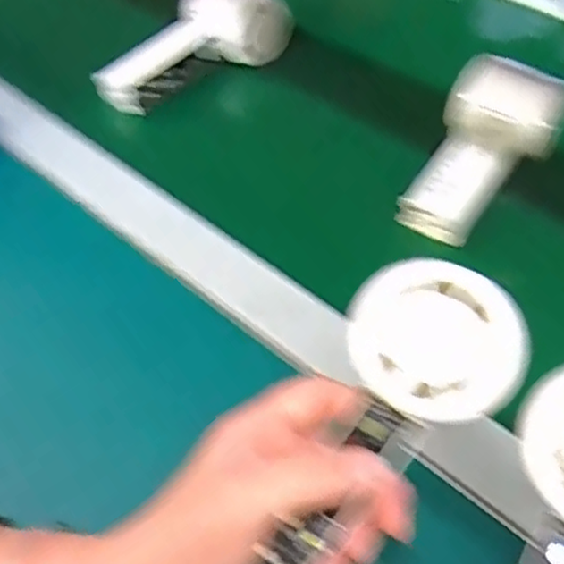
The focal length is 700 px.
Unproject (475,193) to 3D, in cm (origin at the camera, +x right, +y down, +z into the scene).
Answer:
(12.4, -5.7, 45.2)

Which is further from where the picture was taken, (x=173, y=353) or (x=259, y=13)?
(x=173, y=353)

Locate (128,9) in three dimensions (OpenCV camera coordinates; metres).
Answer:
(-0.258, -0.458, 1.162)

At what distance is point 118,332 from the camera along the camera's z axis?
2.036ft

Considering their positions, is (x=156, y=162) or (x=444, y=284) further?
(x=156, y=162)

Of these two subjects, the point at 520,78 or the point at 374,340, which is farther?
the point at 520,78

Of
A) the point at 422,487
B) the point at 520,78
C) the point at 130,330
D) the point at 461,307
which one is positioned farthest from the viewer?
the point at 130,330

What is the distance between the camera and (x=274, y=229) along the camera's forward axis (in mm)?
686

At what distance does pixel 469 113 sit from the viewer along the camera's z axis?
491 millimetres

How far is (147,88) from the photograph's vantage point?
53.3cm

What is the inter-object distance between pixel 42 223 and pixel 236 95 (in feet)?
0.680

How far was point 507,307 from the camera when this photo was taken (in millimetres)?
256

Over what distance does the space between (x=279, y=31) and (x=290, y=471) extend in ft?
1.394

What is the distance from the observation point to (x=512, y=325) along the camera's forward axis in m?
0.255

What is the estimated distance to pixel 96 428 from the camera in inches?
26.50

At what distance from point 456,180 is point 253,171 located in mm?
237

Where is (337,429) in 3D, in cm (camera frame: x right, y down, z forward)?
(2.2, 5.8, 28.1)

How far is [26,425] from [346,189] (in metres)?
0.375

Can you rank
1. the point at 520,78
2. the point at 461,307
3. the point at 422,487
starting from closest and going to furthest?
1. the point at 461,307
2. the point at 422,487
3. the point at 520,78

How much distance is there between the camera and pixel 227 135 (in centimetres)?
59.8

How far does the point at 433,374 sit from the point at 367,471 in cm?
4.6

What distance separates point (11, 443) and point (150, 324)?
158 mm

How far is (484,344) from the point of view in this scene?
0.839 ft
